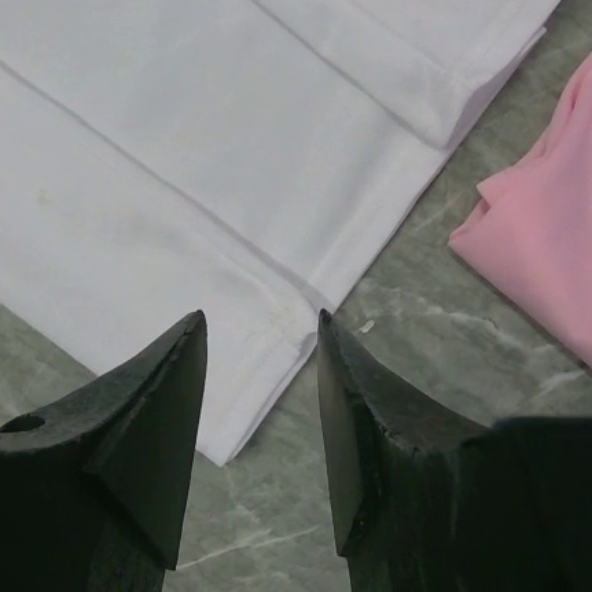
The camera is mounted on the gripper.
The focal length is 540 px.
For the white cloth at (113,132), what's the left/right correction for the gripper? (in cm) 7.3 centimeters left.
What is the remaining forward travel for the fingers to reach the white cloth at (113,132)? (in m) 0.125 meters.
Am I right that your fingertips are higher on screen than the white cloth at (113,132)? No.
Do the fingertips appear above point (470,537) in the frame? Yes.
